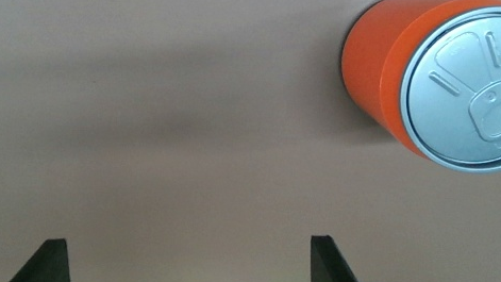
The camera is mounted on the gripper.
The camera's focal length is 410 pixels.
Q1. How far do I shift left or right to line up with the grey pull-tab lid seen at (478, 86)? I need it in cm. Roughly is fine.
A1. 26 cm right

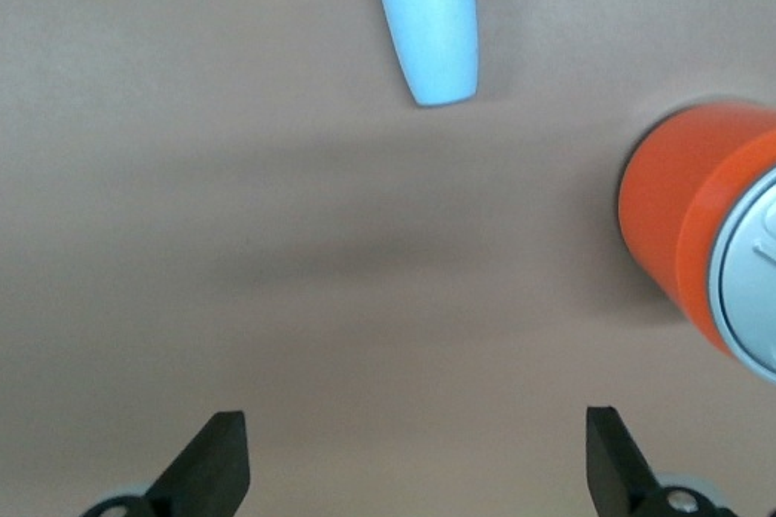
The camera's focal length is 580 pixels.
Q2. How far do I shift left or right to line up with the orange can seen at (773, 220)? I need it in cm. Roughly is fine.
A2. 20 cm right

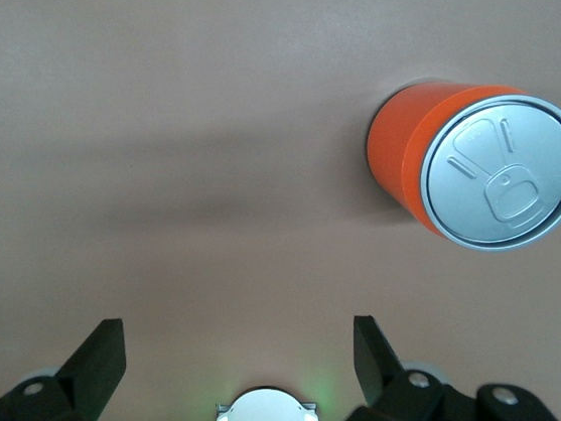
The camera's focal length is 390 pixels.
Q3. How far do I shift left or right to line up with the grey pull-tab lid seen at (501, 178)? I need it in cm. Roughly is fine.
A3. 25 cm right

